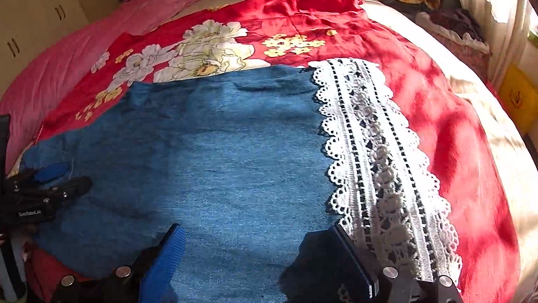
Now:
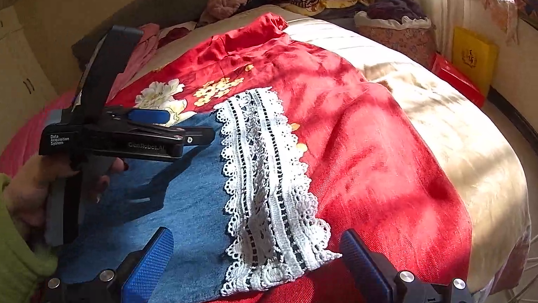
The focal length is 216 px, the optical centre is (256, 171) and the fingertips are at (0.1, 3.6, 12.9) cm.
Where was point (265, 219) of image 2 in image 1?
[405, 241]
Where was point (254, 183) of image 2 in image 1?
[376, 181]
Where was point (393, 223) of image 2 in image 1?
[485, 257]
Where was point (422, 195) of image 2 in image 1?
[495, 233]
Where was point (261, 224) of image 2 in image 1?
[395, 244]
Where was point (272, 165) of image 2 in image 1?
[401, 167]
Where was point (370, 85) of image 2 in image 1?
[461, 101]
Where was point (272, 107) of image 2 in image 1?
[383, 88]
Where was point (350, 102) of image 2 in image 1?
[450, 112]
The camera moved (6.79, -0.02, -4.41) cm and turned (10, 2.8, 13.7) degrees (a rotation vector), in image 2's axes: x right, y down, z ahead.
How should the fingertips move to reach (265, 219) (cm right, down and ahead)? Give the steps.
In image 1: (405, 241)
Lens distortion: too large to triangulate
Estimated depth ≈ 12.4 cm
Right of the camera = (x - centre x) · depth / focal length = (265 - 256) · 12.4 / 216 = 0.5 cm
Down from the camera = (y - centre y) · depth / focal length = (219 - 171) · 12.4 / 216 = 2.8 cm
Offset = (right, down, depth) - fingertips = (0.5, 2.8, 12.4) - (0.1, 3.6, 12.9) = (0.4, -0.8, -0.5) cm
Between the fingers? yes
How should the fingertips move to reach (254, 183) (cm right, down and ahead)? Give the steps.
In image 1: (376, 181)
Lens distortion: too large to triangulate
Estimated depth ≈ 15.9 cm
Right of the camera = (x - centre x) · depth / focal length = (254 - 256) · 15.9 / 216 = -0.1 cm
Down from the camera = (y - centre y) · depth / focal length = (183 - 171) · 15.9 / 216 = 0.9 cm
Offset = (right, down, depth) - fingertips = (-0.1, 0.9, 15.9) - (0.1, 3.6, 12.9) = (-0.2, -2.7, 3.0) cm
Between the fingers? no
